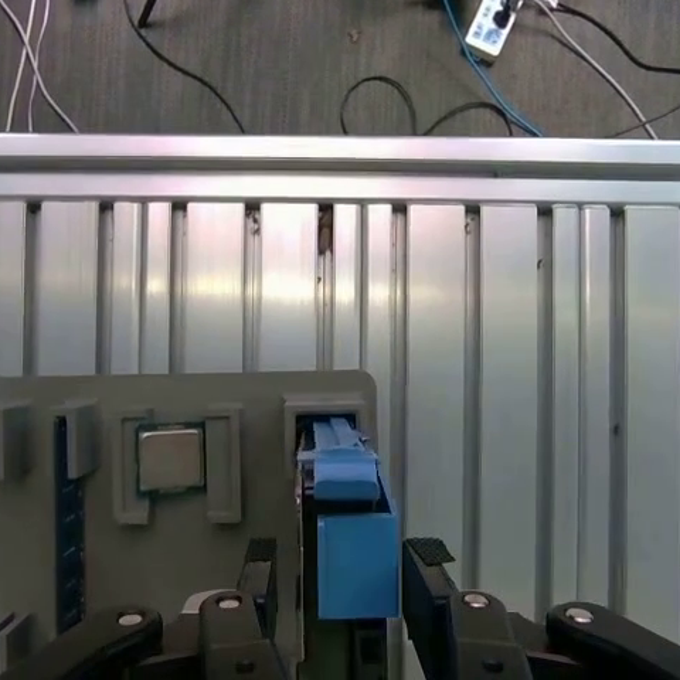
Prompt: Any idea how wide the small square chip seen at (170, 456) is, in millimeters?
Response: 32 mm

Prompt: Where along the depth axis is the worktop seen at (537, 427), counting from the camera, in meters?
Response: 0.306 m

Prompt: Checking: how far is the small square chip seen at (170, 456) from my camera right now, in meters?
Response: 0.285 m

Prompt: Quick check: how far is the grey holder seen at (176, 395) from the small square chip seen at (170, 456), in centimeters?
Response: 3.2 cm

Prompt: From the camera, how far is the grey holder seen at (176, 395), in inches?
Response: 11.6 in

